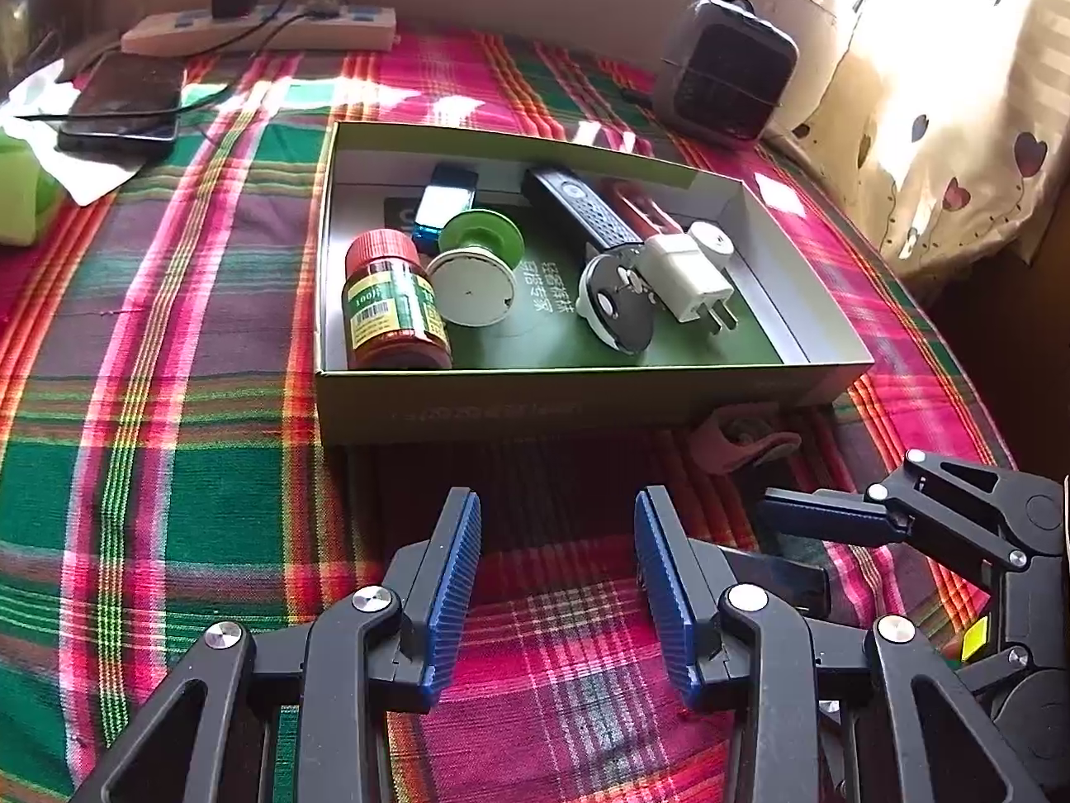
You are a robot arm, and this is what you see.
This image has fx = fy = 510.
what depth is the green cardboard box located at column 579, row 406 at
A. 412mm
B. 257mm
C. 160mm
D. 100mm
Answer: C
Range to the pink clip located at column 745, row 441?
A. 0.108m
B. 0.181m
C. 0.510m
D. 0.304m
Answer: B
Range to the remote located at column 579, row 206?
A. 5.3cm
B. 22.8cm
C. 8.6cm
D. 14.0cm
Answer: B
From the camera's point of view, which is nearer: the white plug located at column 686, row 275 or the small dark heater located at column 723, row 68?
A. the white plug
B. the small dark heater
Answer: A
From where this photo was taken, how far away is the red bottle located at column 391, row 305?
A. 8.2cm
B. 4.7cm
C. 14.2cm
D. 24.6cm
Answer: C
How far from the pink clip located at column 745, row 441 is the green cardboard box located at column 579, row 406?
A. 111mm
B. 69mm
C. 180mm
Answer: B
